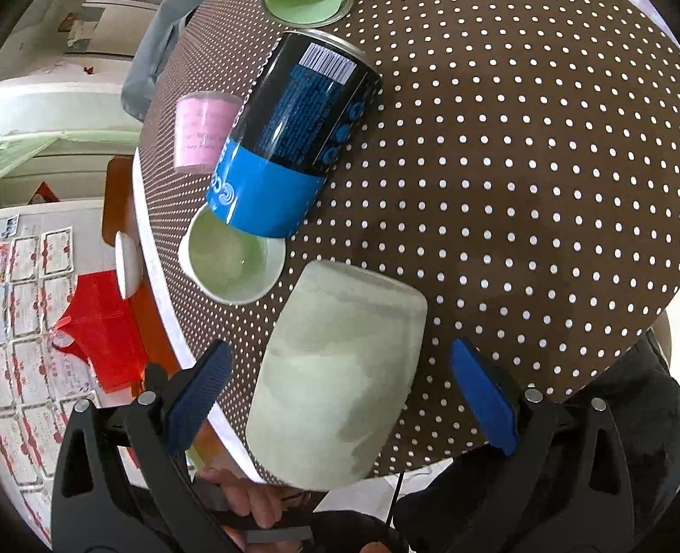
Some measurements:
Is there a white paper cup in this image?
yes

Compute the depth of point x=186, y=317 in camera coordinates. Measure in inches. Leave out the unit.
13.4

Which is closer to where the photo was taken from, the pale green cup seen at x=340, y=380 or point x=124, y=144?
pale green cup seen at x=340, y=380

What's the z-distance of the black-and-blue can seen at x=292, y=144 from the camera? Measure in inches. Leave out the unit.
4.5

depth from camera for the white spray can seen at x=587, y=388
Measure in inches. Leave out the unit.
white spray can not found

